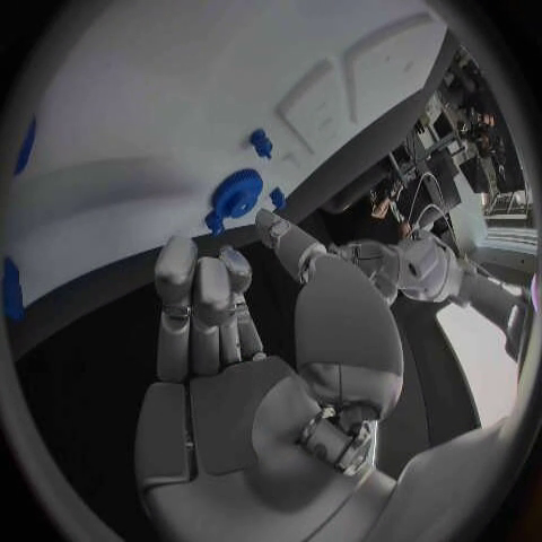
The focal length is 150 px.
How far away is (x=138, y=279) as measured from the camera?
183mm

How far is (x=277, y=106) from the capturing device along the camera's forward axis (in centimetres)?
8.6

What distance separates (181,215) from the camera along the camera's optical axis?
5.30 inches

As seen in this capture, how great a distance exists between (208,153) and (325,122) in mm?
115

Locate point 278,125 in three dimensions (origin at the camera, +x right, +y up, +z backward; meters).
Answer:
(0.010, 0.097, -0.106)

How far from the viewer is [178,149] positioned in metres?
0.07

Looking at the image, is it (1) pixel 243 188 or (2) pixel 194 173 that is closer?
(2) pixel 194 173

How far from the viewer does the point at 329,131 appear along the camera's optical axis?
0.14m

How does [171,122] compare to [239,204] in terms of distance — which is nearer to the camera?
[171,122]

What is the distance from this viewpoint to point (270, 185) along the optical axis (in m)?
0.20

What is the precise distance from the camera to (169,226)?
137 mm

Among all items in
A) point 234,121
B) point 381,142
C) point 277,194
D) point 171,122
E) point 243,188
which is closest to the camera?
point 171,122

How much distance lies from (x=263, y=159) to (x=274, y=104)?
0.06 metres

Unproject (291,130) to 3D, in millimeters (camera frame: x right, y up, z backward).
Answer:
(24, 104, -118)

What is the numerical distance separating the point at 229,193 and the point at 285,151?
0.07m

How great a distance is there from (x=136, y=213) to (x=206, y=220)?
0.09 m

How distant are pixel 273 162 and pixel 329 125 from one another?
0.229ft

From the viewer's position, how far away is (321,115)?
4.16 inches

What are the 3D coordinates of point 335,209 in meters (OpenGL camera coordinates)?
(0.637, 0.446, -1.265)

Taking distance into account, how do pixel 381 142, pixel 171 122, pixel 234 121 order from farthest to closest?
pixel 381 142
pixel 234 121
pixel 171 122

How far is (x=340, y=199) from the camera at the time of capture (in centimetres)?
121.2

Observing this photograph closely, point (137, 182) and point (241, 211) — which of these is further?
point (241, 211)

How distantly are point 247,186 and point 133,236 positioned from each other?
0.12 m
